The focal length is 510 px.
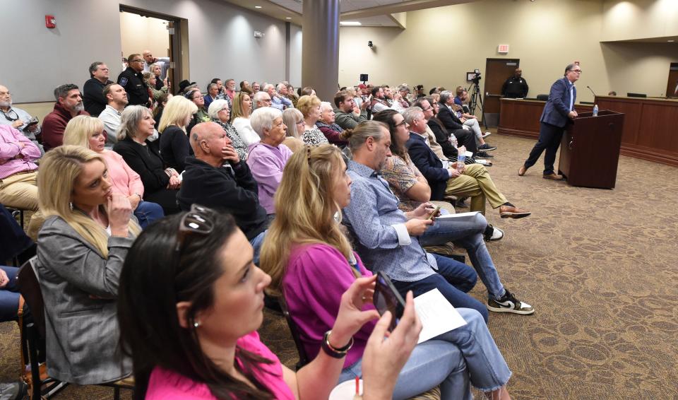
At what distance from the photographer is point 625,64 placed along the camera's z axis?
14305 mm

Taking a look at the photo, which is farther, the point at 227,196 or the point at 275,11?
the point at 275,11

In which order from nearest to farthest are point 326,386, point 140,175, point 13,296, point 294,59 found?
point 326,386 → point 13,296 → point 140,175 → point 294,59

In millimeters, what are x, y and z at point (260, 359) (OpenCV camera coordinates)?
(-172, 352, 1119)

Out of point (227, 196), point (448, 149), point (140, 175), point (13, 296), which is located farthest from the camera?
point (448, 149)

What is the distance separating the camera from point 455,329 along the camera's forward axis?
1.74m

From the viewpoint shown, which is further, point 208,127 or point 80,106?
point 80,106

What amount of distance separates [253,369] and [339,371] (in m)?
0.27

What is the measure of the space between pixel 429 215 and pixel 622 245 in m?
2.72

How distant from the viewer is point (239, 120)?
5.14 meters

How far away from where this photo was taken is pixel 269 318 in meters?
3.02

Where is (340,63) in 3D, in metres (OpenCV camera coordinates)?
(0.04, -5.24, 19.45)

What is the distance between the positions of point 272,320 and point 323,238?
57.2 inches

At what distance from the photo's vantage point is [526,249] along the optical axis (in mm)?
4332

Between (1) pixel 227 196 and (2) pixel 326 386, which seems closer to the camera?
(2) pixel 326 386

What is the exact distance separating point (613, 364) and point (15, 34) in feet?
24.3

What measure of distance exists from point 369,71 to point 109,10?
11650 mm

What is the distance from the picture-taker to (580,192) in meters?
6.49

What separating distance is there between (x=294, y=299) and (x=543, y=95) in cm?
1416

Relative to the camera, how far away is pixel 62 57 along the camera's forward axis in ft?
24.0

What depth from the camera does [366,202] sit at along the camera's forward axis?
2295 millimetres

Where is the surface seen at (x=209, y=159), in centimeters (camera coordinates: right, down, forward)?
(-72, -23, 281)

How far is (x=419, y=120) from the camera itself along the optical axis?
14.4ft
